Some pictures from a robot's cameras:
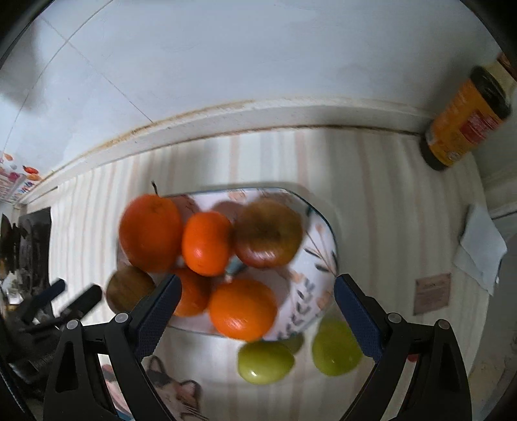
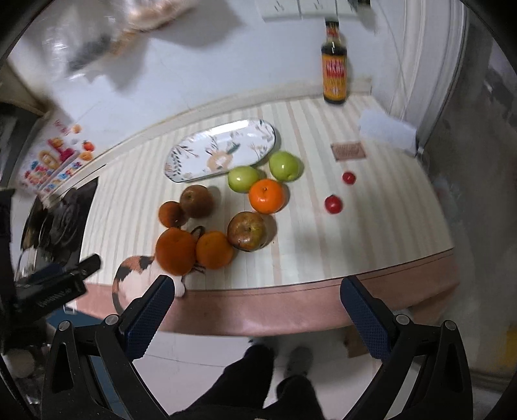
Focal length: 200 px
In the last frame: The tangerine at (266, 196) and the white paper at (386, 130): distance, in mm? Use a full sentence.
Measured point to point, the tangerine at (266, 196) and the white paper at (386, 130) are 334 millimetres apart.
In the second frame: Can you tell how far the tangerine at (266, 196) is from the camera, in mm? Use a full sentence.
The estimated depth of the tangerine at (266, 196) from the camera is 330 millimetres.
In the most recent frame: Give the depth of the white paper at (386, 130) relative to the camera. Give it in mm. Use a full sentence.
The camera sees the white paper at (386, 130) at a depth of 363 millimetres.
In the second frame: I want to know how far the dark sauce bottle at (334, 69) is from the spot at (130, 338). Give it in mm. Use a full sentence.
Going straight from the dark sauce bottle at (334, 69) to the spot at (130, 338) covers 548 millimetres.
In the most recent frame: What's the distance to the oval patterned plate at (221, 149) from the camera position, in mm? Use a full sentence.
The camera is separated from the oval patterned plate at (221, 149) by 450 millimetres.
